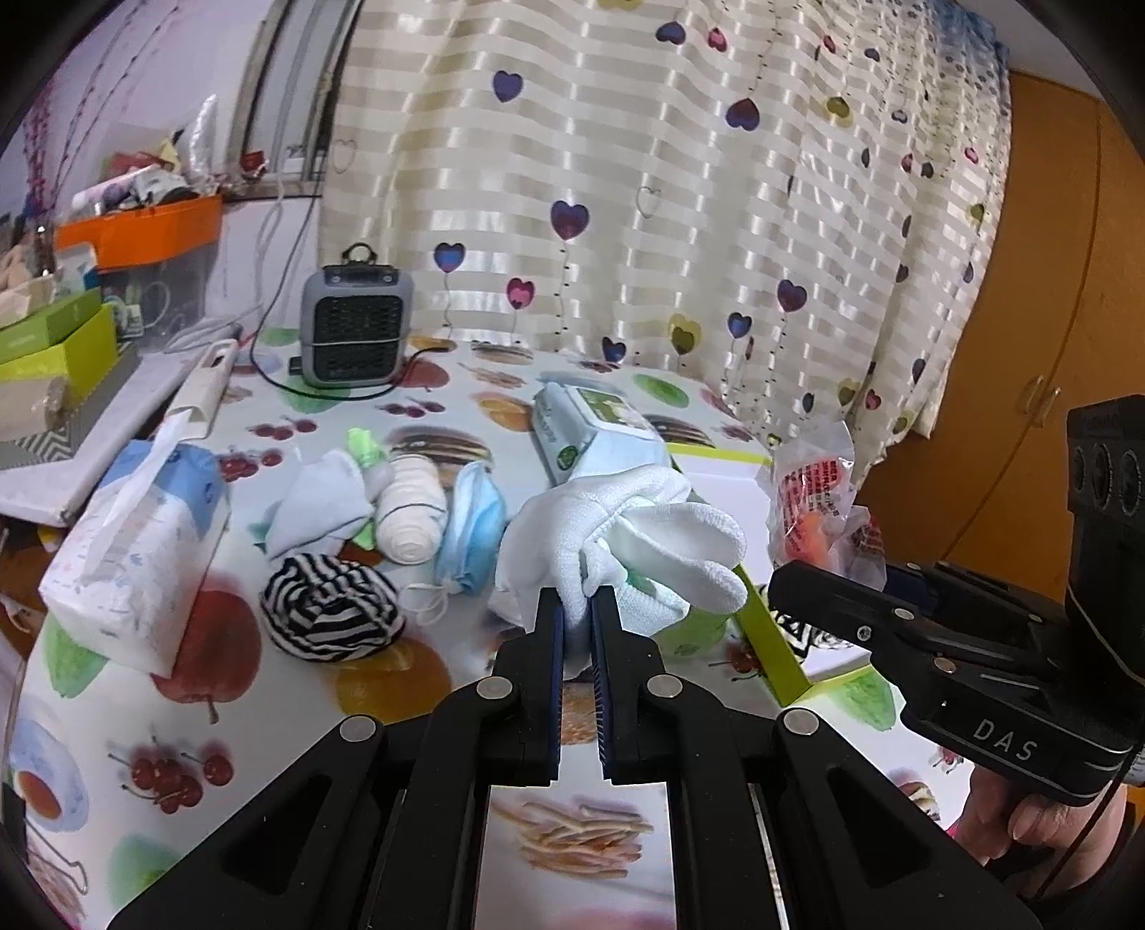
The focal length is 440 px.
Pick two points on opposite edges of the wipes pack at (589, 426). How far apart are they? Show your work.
Physical size ≈ 10.2 cm
Edges: (537, 436), (643, 417)
Size in pixels = √((643 - 537)² + (436 - 417)²) = 108 px
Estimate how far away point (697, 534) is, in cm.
12.4
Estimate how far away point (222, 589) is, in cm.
21.0
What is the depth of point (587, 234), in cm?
61.8
